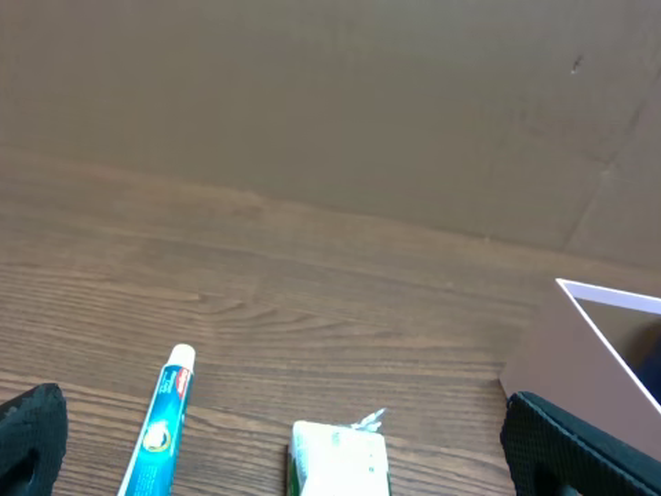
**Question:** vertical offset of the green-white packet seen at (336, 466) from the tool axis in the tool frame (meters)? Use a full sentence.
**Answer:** In the tool frame, the vertical correction needed to align with the green-white packet seen at (336, 466) is 0.143m down.

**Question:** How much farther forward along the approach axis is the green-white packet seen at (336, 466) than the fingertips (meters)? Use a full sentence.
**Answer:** The green-white packet seen at (336, 466) lies ahead of the gripper tips, along the gripper axis, by 0.097m.

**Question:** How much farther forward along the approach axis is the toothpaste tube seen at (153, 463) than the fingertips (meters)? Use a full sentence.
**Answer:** The toothpaste tube seen at (153, 463) lies ahead of the gripper tips, along the gripper axis, by 0.095m.

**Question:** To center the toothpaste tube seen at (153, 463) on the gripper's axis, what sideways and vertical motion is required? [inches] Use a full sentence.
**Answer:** To center the toothpaste tube seen at (153, 463) on the tool axis, the gripper moves 2.8in to the left and 5.4in down.

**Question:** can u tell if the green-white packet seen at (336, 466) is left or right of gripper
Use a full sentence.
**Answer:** To reach the green-white packet seen at (336, 466), the hand has to go right.

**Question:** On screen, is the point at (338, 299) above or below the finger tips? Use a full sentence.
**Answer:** In the photo, the point at (338, 299) is above the finger tips.

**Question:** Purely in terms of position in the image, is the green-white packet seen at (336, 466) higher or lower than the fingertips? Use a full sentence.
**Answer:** The green-white packet seen at (336, 466) is lower in the image.

